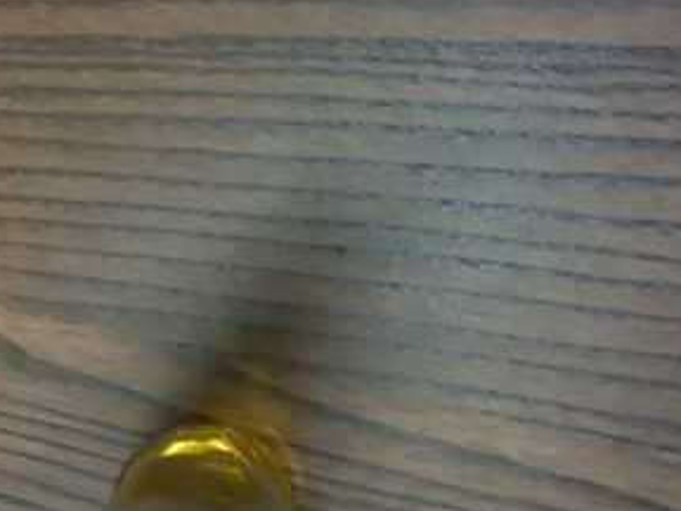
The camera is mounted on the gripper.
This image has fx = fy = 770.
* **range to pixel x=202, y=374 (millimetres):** 189
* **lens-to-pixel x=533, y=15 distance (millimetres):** 200
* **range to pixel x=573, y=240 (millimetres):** 195
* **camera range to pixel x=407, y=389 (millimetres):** 191
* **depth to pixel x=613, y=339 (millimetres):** 194
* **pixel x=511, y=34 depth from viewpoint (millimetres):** 199
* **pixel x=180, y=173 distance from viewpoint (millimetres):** 193
